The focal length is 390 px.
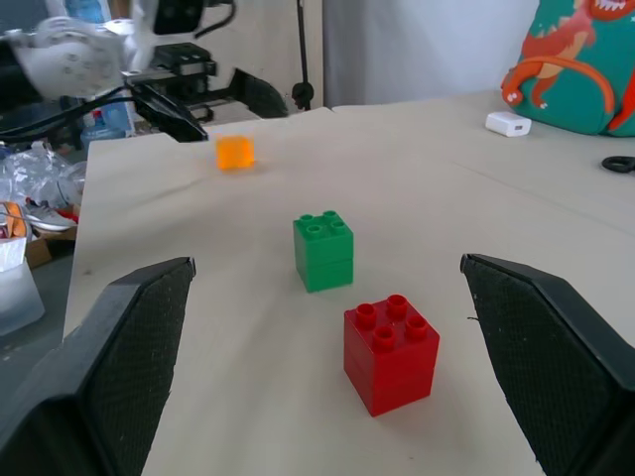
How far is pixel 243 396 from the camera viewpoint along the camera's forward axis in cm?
18.5

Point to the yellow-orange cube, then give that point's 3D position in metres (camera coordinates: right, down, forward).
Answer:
[234,152], at (-0.090, -0.096, 0.449)

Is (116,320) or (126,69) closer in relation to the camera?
(116,320)

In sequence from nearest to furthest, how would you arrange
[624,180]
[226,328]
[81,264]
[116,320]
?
[116,320]
[226,328]
[81,264]
[624,180]

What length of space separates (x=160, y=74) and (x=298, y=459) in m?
0.31

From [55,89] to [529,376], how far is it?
14.72 inches

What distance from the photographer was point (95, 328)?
64 mm

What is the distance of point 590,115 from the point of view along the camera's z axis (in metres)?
0.53

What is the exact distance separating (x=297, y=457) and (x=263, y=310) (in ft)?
0.32

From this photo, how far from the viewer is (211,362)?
20.4cm

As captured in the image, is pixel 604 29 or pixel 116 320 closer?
pixel 116 320

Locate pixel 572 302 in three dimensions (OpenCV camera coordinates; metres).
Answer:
(0.047, 0.012, 0.070)

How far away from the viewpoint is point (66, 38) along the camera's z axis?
0.30 meters

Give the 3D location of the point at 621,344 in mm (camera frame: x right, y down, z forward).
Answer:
(49, 17, 61)

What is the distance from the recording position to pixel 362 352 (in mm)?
169

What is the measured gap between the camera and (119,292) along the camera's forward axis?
0.245 feet

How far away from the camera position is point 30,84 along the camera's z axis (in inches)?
11.94

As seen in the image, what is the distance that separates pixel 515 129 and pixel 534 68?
0.14 metres
